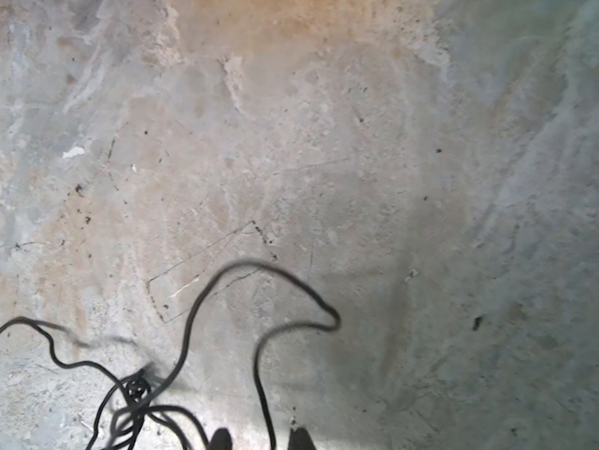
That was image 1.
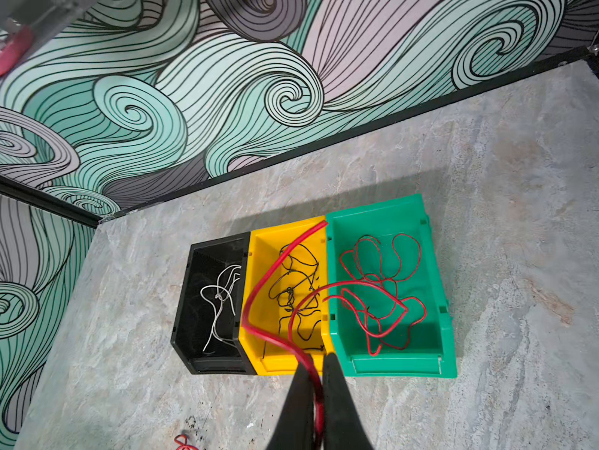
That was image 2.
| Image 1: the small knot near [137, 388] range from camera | 0.14 m |
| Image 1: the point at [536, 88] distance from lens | 0.14 m |
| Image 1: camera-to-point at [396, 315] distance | 0.13 m |
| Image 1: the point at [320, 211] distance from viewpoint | 0.14 m |
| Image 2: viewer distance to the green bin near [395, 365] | 0.27 m |
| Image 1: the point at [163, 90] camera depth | 0.15 m |
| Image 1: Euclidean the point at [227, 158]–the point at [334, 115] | 0.05 m |
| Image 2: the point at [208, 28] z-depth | 0.37 m |
